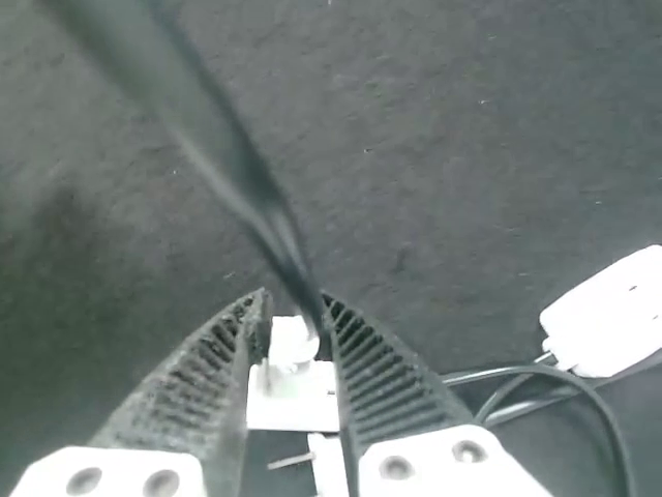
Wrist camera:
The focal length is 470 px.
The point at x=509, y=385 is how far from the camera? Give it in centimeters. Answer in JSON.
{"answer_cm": 16.6}
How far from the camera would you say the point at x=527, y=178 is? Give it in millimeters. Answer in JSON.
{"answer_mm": 196}
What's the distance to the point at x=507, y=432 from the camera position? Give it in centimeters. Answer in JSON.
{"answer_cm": 16.5}
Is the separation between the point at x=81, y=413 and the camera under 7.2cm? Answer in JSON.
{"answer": false}
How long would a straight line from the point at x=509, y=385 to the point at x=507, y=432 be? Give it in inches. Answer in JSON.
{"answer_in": 0.6}
